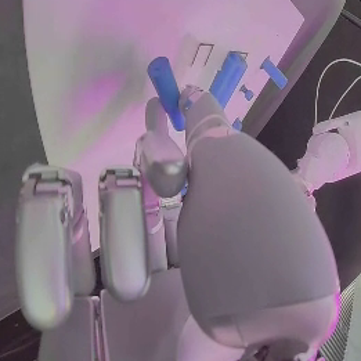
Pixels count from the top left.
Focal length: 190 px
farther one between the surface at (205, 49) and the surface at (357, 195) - The surface at (357, 195)
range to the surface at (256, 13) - 6.1 in
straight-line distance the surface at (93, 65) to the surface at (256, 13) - 6.8 in
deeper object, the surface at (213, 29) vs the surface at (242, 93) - The surface at (242, 93)
